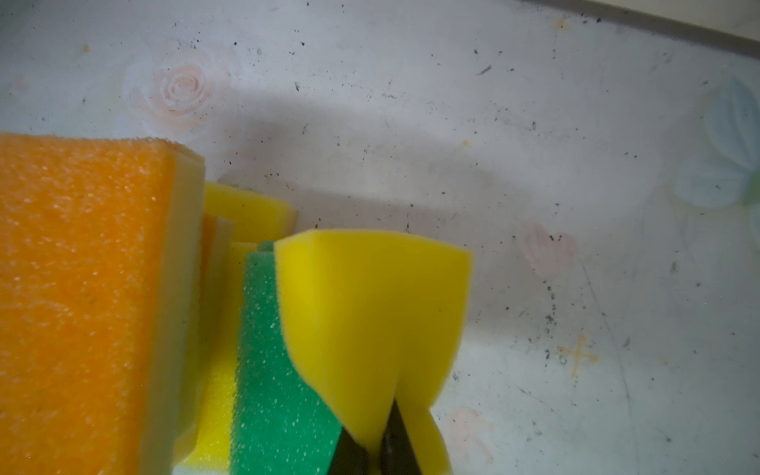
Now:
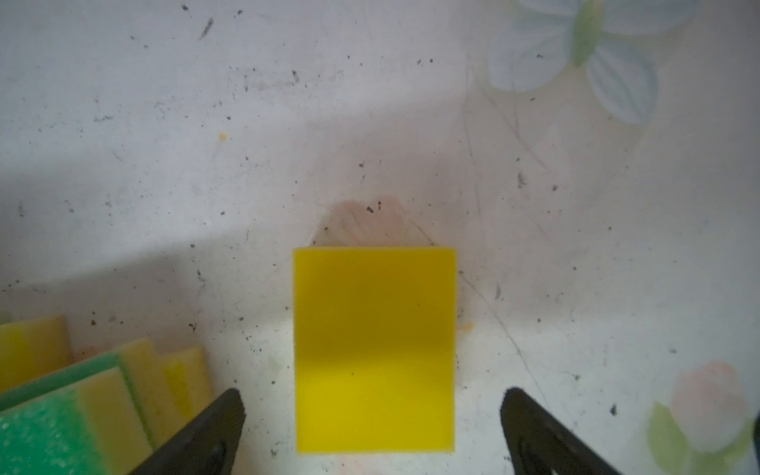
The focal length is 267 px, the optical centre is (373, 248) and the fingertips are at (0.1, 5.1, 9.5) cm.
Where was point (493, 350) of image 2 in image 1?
[607, 385]
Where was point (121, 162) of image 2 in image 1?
[388, 128]
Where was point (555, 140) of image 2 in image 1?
[709, 250]
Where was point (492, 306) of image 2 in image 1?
[618, 351]
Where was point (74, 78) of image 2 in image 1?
[381, 63]
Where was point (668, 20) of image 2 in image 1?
out of view
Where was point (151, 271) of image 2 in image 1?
[374, 209]
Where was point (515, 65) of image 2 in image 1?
[696, 185]
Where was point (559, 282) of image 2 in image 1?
[679, 356]
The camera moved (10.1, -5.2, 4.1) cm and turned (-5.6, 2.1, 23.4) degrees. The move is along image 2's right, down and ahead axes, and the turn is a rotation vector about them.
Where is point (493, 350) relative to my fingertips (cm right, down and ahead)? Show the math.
In image 1: (607, 385)
Lens distortion: small
Corrected for the turn = (607, 385) rotated by (5.6, -2.1, -23.4) degrees = (612, 256)
Parallax in x = 612 − 493 = 119 px
Pixels from centre = 612 − 373 = 239 px
Depth = (focal length × move right − pixels from centre × move ahead) ÷ parallax = (267 × 10.1 − 239 × 4.1) ÷ 119 = (2696.7 − 979.9) ÷ 119 = 1716.8 ÷ 119 = 14.4 cm
Right of the camera ≈ 6.5 cm
Down from the camera ≈ 5.2 cm
From the fingertips = (right, down, depth) − fingertips = (6.5, 5.2, 14.4) − (0.1, 5.1, 9.5) = (6.4, 0.1, 4.9) cm
Between the fingers? no
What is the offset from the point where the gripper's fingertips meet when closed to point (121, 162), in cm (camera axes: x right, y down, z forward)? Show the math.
In image 1: (388, 128)
Lens distortion: small
Corrected for the turn = (388, 128) rotated by (5.6, -2.1, -23.4) degrees = (322, 102)
Parallax in x = 322 − 121 = 201 px
Pixels from centre = 322 − 373 = -51 px
Depth = (focal length × move right − pixels from centre × move ahead) ÷ parallax = (267 × 10.1 − (-51) × 4.1) ÷ 201 = (2696.7 − (-209.1)) ÷ 201 = 2905.8 ÷ 201 = 14.5 cm
Right of the camera ≈ -13.7 cm
Down from the camera ≈ -4.4 cm
From the fingertips = (right, down, depth) − fingertips = (-13.7, -4.4, 14.5) − (0.1, 5.1, 9.5) = (-13.8, -9.5, 5.0) cm
Between the fingers? no
